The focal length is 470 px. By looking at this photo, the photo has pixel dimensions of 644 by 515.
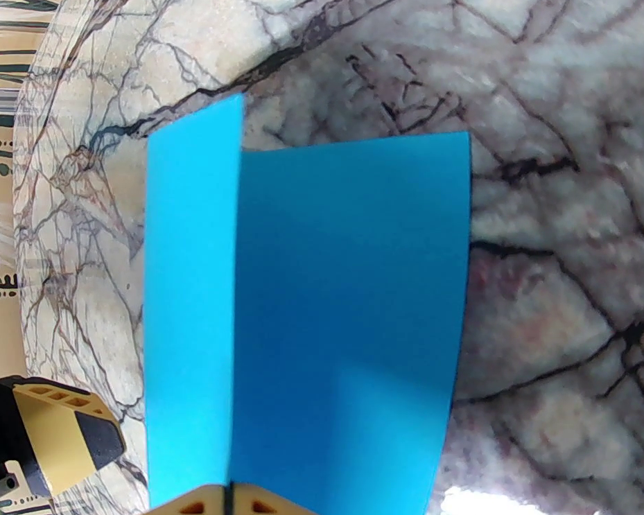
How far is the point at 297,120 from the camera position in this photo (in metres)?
0.141

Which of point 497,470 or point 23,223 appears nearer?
point 497,470

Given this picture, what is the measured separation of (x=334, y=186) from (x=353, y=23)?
4.8 centimetres

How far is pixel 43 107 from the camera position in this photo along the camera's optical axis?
0.412 metres

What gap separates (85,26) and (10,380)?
0.913ft

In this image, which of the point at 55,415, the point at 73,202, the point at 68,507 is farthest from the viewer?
the point at 68,507

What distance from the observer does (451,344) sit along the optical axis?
10.7 cm

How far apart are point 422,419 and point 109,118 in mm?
252

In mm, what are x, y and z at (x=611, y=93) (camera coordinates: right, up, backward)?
(61, 31, -74)

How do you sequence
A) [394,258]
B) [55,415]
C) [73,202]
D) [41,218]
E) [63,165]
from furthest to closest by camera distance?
1. [41,218]
2. [63,165]
3. [73,202]
4. [55,415]
5. [394,258]

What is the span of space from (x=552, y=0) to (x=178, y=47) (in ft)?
0.555

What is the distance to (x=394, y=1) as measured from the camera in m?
0.110

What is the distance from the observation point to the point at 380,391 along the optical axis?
0.387 feet

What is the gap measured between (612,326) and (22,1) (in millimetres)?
598

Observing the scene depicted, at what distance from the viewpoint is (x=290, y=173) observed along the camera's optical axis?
13.2 cm

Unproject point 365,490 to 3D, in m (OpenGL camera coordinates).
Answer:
(0.015, -0.067, -0.121)

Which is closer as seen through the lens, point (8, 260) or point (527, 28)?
point (527, 28)

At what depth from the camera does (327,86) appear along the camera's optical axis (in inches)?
5.13

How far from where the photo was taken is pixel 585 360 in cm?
8.3

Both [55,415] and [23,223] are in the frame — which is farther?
[23,223]

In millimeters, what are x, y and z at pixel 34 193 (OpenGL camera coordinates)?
(-324, 73, -453)

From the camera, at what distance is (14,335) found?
631mm

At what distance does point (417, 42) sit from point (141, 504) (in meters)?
0.309
